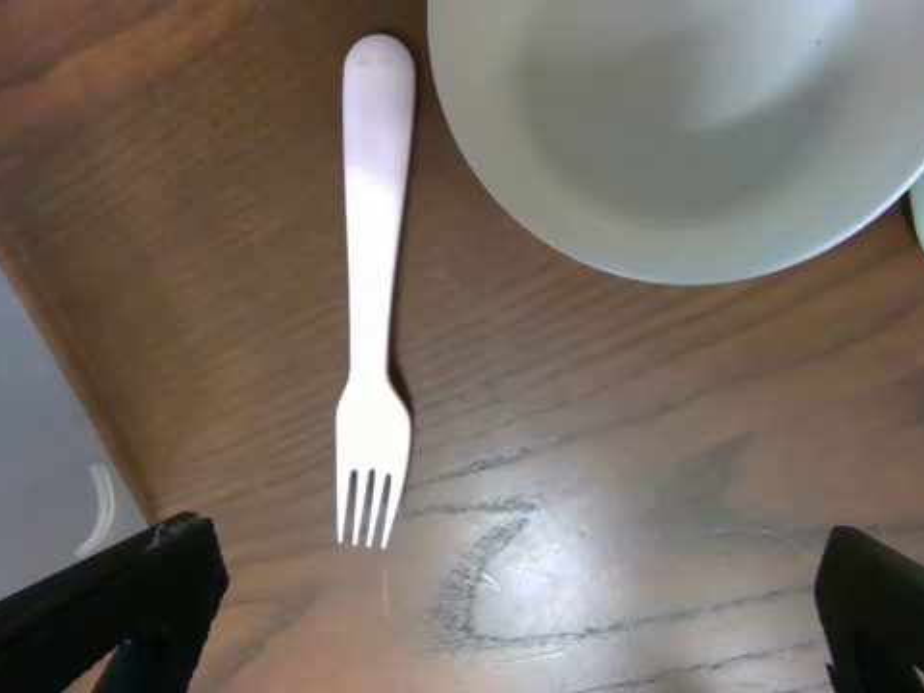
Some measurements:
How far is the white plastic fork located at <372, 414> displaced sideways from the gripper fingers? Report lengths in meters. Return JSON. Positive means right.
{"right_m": -0.046}

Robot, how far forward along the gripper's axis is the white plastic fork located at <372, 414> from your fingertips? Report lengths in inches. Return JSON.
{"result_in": 4.2}

